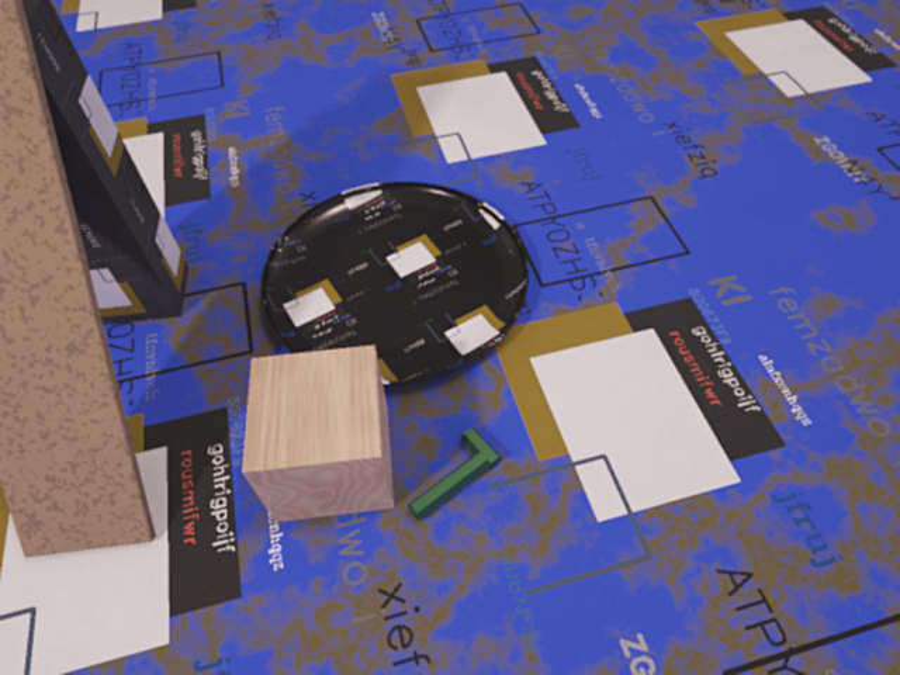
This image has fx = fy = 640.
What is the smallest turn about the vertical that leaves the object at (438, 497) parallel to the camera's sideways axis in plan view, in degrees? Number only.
38
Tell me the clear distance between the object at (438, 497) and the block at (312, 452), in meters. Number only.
0.006
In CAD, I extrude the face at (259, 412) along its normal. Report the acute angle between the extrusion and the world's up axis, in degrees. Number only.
0
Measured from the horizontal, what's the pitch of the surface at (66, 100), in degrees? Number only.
90
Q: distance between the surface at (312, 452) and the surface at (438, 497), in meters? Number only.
0.059
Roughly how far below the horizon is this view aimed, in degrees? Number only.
54
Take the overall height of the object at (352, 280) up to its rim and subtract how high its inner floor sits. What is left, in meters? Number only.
0.007
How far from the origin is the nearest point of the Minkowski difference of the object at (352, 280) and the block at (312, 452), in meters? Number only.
0.006
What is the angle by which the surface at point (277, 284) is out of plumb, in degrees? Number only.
65
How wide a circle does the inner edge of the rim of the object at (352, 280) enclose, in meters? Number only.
0.134
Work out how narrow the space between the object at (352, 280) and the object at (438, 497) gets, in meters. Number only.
0.029
